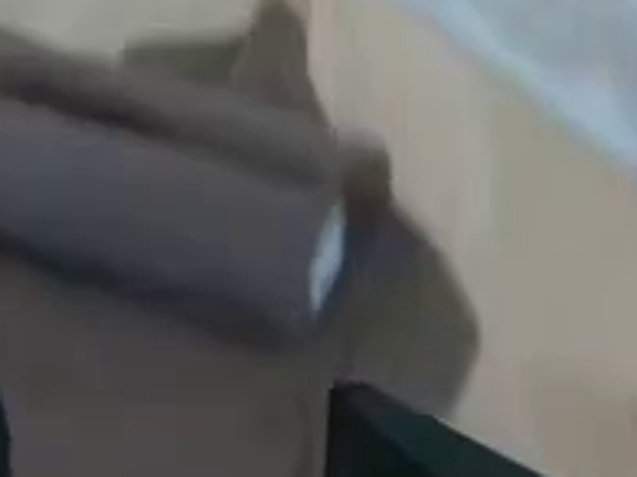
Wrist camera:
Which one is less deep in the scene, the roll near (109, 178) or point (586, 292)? the roll near (109, 178)
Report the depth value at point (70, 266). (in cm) 22.4 centimetres
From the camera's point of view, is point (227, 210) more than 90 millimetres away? yes
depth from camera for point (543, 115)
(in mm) 325 millimetres
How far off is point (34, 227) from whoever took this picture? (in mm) 215 millimetres
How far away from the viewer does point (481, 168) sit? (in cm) 30.4 centimetres
